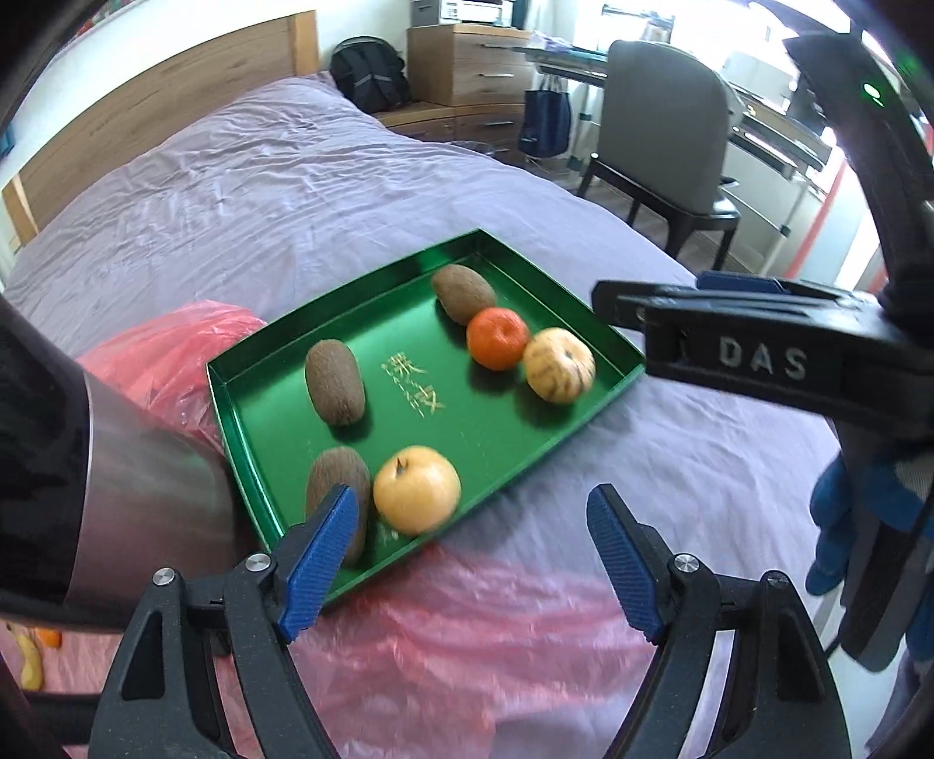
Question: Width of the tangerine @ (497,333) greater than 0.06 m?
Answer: no

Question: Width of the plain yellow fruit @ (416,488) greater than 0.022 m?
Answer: yes

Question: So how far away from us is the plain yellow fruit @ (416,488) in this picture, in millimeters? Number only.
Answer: 189

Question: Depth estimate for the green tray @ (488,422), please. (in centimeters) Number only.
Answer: 25.6

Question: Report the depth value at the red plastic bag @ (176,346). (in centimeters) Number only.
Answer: 23.9

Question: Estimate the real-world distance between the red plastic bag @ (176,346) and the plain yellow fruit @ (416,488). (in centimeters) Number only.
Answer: 25.3

